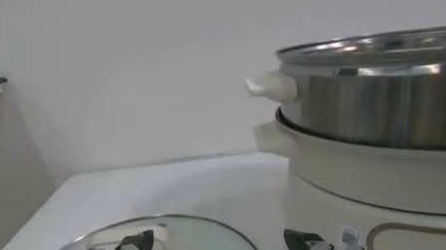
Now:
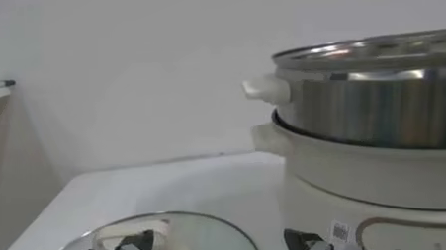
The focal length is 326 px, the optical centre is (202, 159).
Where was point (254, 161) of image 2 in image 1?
[254, 162]
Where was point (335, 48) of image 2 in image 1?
[342, 45]
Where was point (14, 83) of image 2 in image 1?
[5, 80]
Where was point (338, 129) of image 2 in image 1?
[349, 129]
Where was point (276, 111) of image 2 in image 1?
[280, 109]
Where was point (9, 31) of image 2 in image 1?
[0, 26]
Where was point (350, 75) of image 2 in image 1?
[360, 70]
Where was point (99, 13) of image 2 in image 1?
[94, 8]
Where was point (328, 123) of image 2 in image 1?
[338, 121]
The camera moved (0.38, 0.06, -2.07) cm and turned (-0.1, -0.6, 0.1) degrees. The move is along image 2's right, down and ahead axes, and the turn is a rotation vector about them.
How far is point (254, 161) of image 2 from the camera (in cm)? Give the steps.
In image 1: (254, 162)
Lens distortion: small
Corrected for the turn = (254, 162) rotated by (0.1, 0.6, -0.1) degrees = (258, 161)
Shift in x = 258 - 254 = 4 px, too small to triangulate
Estimated depth ≈ 66.1 cm
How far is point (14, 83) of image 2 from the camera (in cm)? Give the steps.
In image 1: (5, 80)
Lens distortion: small
Corrected for the turn = (5, 80) rotated by (0.1, 0.6, -0.1) degrees = (9, 80)
Shift in x = 9 - 14 = -5 px, too small to triangulate
Estimated depth ≈ 66.6 cm
